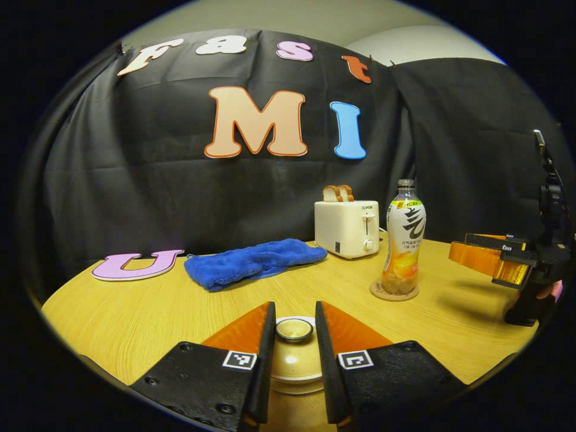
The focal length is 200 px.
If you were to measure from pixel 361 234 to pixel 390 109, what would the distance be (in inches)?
40.52

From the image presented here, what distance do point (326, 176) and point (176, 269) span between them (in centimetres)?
71.5

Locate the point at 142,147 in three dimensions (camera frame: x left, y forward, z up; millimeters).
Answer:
(568, 541, 299)

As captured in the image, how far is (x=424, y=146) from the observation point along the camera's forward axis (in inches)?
37.49

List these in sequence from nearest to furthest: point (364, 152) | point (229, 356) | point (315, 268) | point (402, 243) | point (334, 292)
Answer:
point (229, 356) < point (402, 243) < point (334, 292) < point (315, 268) < point (364, 152)

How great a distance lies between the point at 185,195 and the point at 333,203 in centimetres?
52.8

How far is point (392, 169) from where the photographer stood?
967 mm

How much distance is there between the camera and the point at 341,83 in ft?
2.629

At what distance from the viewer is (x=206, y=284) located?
343 millimetres

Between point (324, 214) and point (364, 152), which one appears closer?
point (324, 214)

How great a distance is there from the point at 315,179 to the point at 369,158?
0.362 m

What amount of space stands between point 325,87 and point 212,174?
2.463 feet

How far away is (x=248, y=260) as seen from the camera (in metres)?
0.420

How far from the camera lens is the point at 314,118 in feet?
2.474

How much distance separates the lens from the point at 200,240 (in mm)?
686

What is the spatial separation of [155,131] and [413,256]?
0.900m

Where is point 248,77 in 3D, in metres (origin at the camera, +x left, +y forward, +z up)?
(0.182, 0.607, 0.672)

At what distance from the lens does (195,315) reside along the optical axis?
253 millimetres

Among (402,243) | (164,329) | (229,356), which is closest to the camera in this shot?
(229,356)

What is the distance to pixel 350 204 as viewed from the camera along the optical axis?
51.0 cm

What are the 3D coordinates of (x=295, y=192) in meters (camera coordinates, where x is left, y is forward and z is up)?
(-0.030, 0.780, 0.108)

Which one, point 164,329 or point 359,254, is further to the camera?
point 359,254

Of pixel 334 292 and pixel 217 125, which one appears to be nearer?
pixel 334 292
